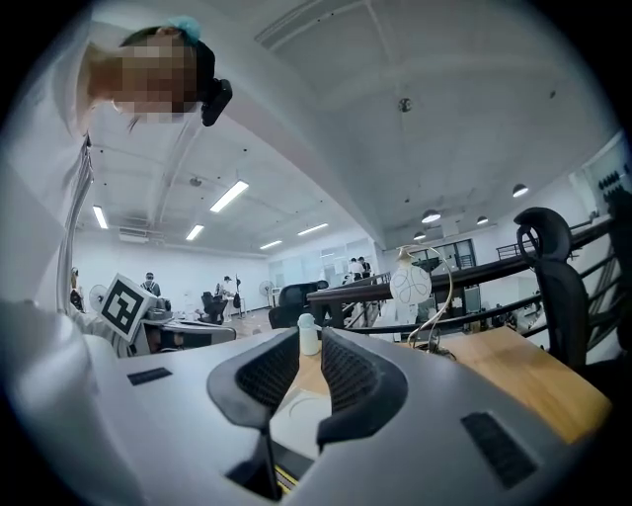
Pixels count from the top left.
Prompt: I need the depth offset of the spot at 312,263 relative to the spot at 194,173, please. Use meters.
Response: ~3.20 metres

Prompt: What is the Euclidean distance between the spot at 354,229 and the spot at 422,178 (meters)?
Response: ~2.83 metres

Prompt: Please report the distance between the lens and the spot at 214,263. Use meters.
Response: ~5.08 metres

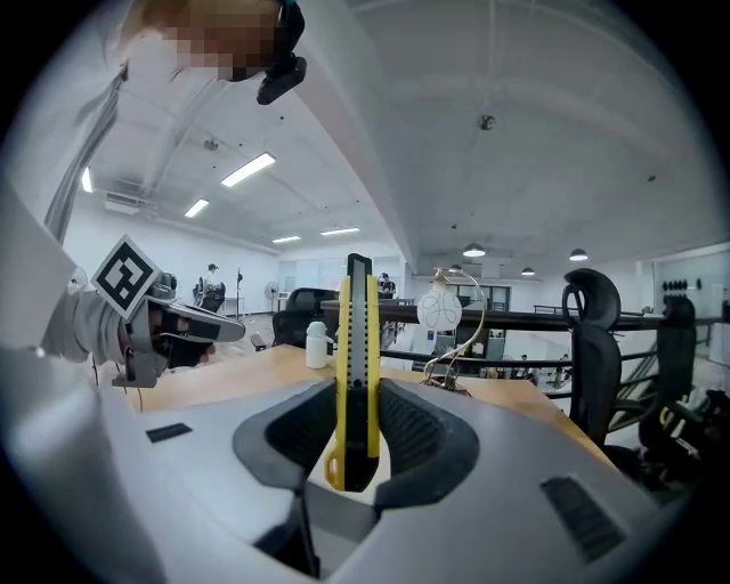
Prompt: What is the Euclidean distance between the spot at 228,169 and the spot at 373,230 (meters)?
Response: ~4.33 metres

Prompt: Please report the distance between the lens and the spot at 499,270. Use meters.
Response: ~5.06 metres

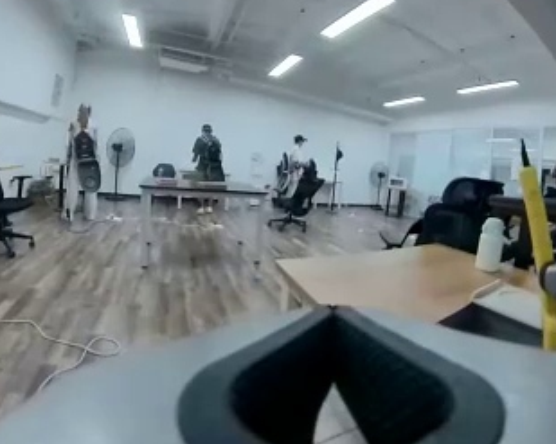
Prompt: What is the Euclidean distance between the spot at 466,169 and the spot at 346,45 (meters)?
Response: ~3.44 metres

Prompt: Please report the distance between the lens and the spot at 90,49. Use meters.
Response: ~4.18 metres

